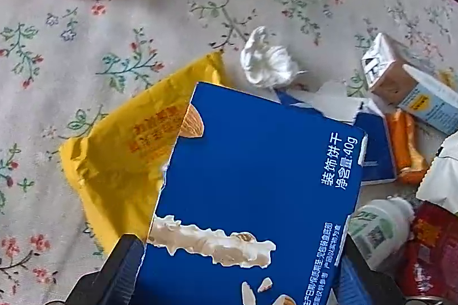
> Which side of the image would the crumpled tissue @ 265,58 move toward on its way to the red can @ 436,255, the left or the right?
right
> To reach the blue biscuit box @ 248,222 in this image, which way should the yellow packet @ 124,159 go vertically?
down
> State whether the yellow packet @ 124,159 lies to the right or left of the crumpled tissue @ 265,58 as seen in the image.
left
